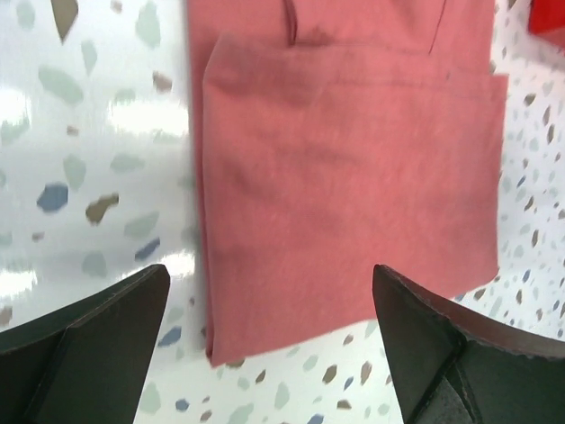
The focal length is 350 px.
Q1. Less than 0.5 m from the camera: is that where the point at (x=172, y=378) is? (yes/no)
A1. yes

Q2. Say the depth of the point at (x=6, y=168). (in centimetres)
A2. 16.6 cm

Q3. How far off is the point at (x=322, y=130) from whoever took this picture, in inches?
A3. 8.9 in

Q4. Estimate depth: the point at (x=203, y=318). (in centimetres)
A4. 22.4 cm

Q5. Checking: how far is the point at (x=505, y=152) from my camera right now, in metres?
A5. 0.348 m

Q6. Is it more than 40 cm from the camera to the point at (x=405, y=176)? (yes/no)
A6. no

